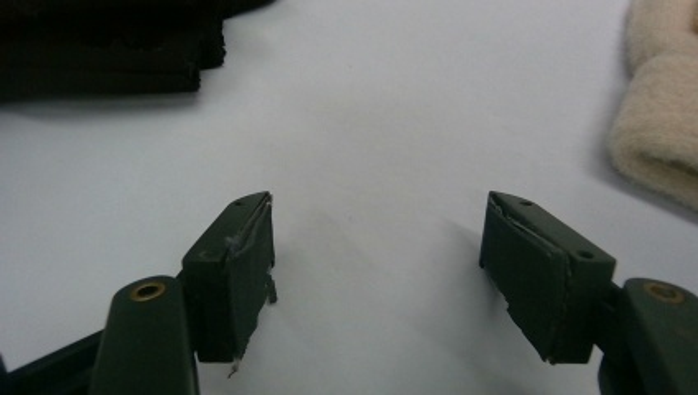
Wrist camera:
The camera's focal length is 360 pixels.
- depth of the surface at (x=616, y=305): 0.061 meters
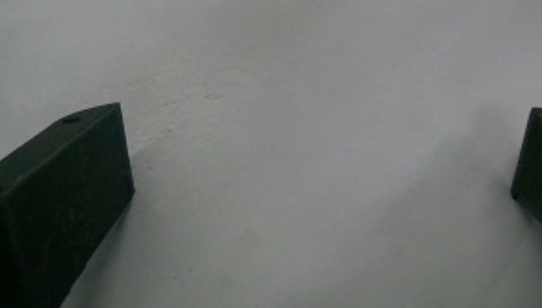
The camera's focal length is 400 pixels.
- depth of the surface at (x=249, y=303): 0.091 meters
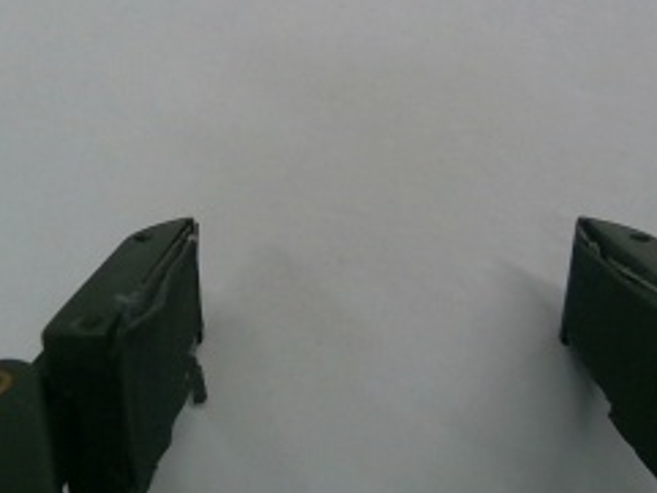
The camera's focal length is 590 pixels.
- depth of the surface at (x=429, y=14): 0.150 meters
